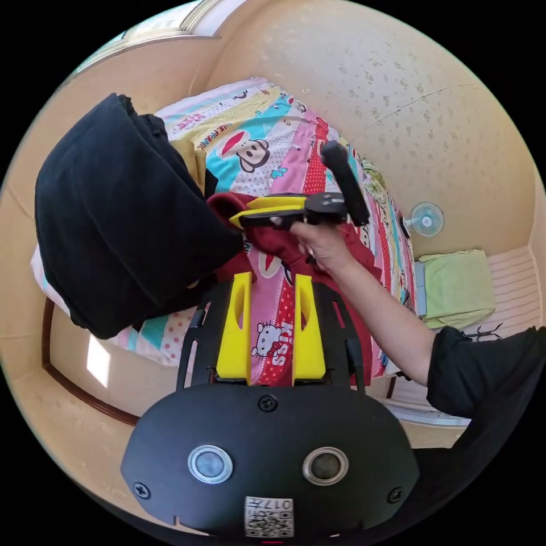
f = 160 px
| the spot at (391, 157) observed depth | 1.097m |
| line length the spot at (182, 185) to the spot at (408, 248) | 2.107m |
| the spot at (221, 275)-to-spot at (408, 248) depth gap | 1.126m |
